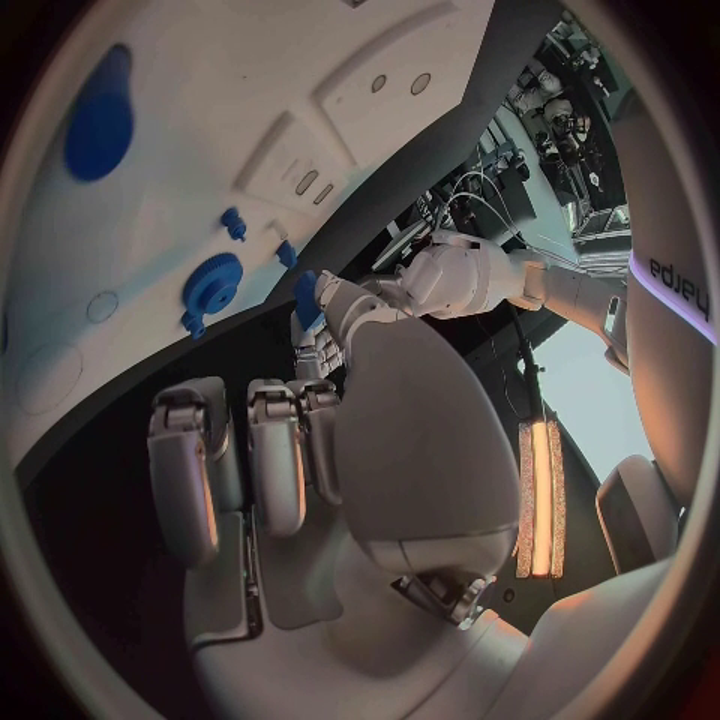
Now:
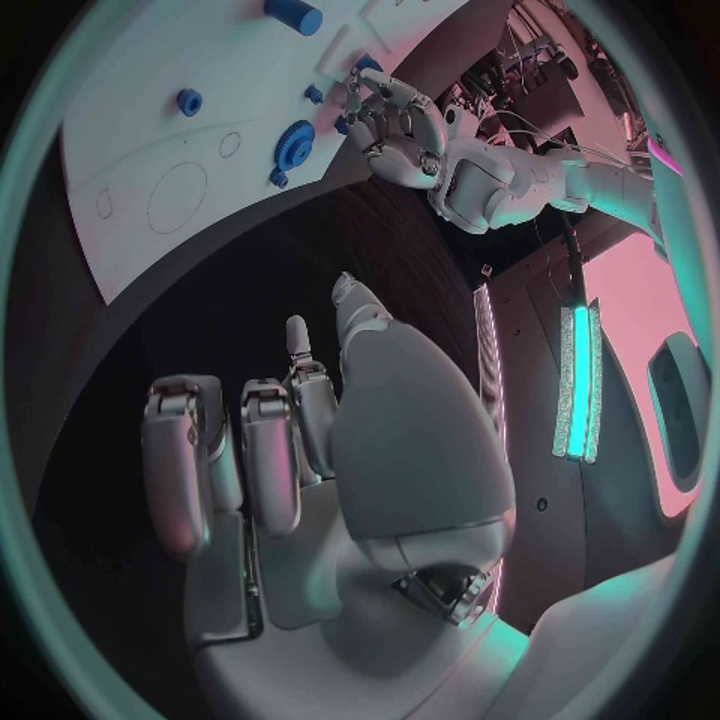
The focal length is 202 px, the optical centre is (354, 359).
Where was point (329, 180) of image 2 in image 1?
[274, 298]
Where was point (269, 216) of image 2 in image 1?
[194, 346]
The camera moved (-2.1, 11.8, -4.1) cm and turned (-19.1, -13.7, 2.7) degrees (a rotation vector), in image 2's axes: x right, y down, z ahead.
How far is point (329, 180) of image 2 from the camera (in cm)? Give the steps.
In image 1: (274, 298)
Lens distortion: too large to triangulate
Depth by eye ≈ 41.1 cm
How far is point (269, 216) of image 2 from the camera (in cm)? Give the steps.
In image 1: (194, 346)
Lens distortion: too large to triangulate
Depth by eye ≈ 32.2 cm
